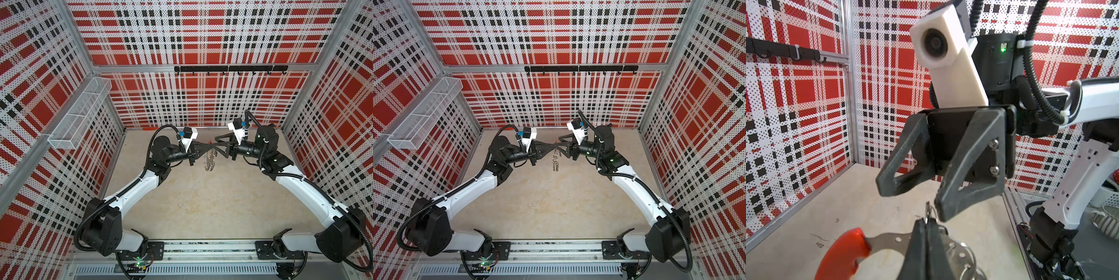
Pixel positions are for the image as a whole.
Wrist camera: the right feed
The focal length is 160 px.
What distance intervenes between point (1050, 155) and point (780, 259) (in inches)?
36.80

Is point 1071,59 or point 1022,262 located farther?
point 1071,59

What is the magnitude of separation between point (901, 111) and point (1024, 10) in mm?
557

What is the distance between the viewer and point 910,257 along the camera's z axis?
6.7 centimetres

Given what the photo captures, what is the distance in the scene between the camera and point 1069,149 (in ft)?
2.15

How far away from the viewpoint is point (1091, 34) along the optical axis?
1.736 ft

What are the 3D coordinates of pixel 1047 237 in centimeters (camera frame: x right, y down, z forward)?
(27.4, 21.8, 39.2)

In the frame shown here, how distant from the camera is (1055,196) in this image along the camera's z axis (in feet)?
1.30

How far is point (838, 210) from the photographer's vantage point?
20.35 inches

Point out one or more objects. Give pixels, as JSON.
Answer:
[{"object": "red segment", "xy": [843, 254]}, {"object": "split rings", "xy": [974, 256]}]

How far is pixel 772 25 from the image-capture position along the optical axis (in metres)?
0.39

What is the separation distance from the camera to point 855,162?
774 millimetres

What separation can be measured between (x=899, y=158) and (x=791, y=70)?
0.56 meters

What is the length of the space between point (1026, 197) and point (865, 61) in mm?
890

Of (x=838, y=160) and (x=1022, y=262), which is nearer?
(x=1022, y=262)

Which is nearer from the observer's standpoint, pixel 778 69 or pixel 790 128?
pixel 778 69

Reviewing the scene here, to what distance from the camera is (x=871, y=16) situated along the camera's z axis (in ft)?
1.98

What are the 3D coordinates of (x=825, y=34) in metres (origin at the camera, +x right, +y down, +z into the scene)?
(-0.385, -0.350, 0.539)
